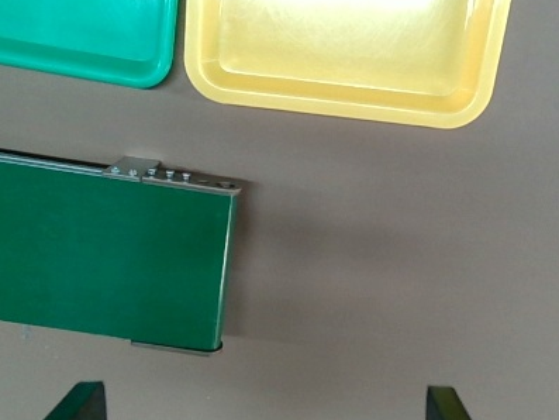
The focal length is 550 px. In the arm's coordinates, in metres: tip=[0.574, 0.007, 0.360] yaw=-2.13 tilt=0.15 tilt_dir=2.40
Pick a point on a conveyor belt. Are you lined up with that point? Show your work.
Conveyor belt: at (38, 243)
Spot straight below the gripper: (302, 164)
Gap right in the image ≈ -0.228 m
Gap up in the image ≈ -0.054 m
Image right, in the arm's axes = (cos(yaw), sin(yaw)) = (cos(-2.13), sin(-2.13)) = (-0.531, -0.848)
Image up, in the arm's axes = (-sin(yaw), cos(yaw)) = (0.848, -0.531)
Move = gap right × image right + gap up × image up = -0.228 × (-0.531, -0.848) + (-0.054) × (0.848, -0.531) = (0.075, 0.222) m
Goal = tip + move = (0.574, 0.007) + (0.075, 0.222) = (0.649, 0.229) m
Length of the move = √(0.075² + 0.222²) = 0.234 m
Lined up (within 0.02 m)? 0.234 ≥ 0.02, so no
